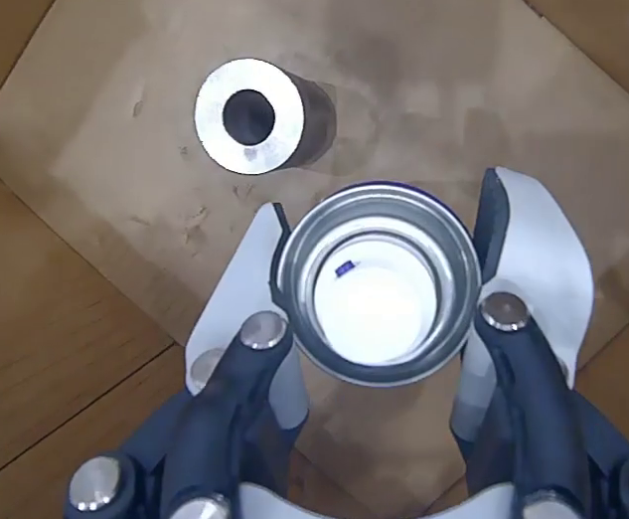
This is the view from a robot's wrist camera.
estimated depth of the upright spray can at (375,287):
0.09 m.
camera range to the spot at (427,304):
0.09 m.
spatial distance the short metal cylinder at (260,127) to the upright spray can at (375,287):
0.10 m.
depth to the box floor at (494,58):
0.18 m.
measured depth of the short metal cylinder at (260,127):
0.17 m.
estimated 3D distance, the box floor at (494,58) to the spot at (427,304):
0.14 m.
